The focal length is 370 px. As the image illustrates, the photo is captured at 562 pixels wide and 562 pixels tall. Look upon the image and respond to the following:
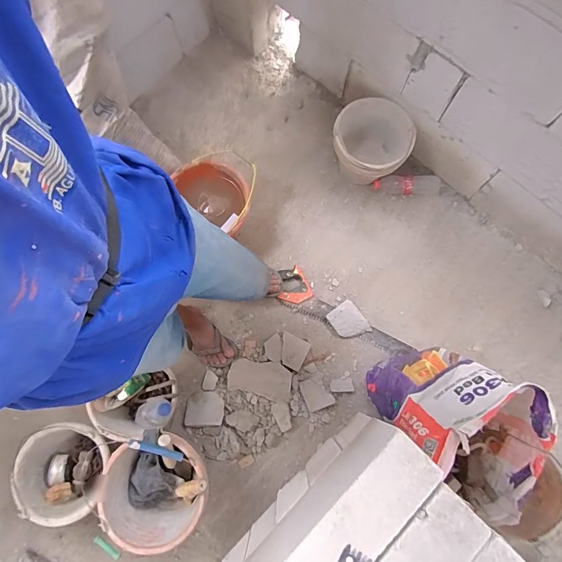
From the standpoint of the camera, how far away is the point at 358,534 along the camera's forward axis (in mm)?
585

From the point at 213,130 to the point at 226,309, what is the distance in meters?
0.70

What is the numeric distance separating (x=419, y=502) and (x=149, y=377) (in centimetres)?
83.6

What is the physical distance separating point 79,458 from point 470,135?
152.3 centimetres

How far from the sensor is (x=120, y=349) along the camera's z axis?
18.04 inches

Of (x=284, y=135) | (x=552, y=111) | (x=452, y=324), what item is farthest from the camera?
(x=284, y=135)

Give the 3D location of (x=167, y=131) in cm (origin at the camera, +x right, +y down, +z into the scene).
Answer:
(-44.4, -58.7, 146.1)

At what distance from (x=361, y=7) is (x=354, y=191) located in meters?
0.55

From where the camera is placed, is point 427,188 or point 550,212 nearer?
point 550,212

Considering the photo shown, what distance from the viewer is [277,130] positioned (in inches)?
56.83

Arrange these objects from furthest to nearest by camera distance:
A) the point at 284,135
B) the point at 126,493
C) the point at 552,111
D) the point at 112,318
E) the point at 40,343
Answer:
the point at 284,135
the point at 126,493
the point at 552,111
the point at 112,318
the point at 40,343

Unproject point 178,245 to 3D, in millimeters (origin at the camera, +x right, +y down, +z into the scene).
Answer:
(-148, -51, 538)

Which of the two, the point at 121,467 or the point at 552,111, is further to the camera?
the point at 121,467

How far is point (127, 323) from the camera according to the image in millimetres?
433

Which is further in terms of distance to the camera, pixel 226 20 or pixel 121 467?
pixel 226 20

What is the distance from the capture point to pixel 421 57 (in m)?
1.05

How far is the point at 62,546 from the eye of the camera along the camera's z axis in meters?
1.12

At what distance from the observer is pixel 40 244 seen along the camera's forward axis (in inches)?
10.61

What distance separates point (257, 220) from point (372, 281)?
462mm

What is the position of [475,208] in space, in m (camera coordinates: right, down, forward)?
(0.689, -0.255, 1.322)

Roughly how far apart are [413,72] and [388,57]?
0.298 feet

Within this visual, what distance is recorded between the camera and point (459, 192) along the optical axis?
132.9 cm

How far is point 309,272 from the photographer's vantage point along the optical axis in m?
1.31
